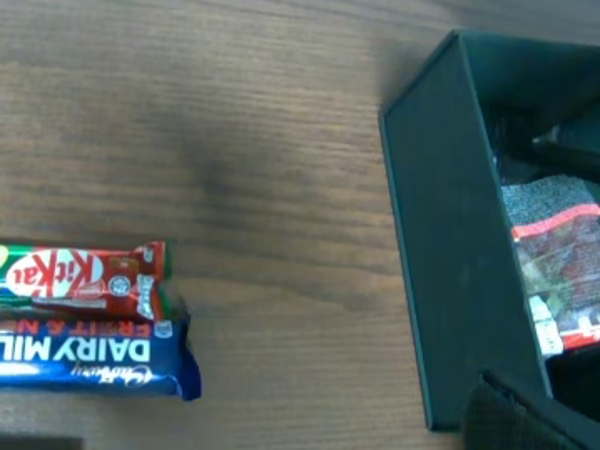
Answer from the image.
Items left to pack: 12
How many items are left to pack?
12 items
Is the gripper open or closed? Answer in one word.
Open
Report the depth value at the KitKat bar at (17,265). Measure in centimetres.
21.9 centimetres
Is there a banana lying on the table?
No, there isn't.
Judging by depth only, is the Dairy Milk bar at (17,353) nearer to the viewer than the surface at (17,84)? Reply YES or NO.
YES
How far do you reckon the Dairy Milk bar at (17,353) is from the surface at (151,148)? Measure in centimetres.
12.5 centimetres
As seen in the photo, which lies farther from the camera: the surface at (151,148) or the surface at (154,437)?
the surface at (151,148)
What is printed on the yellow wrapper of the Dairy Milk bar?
The Dairy Milk wrapper is blue, not yellow, and it has the Cadbury name on it.
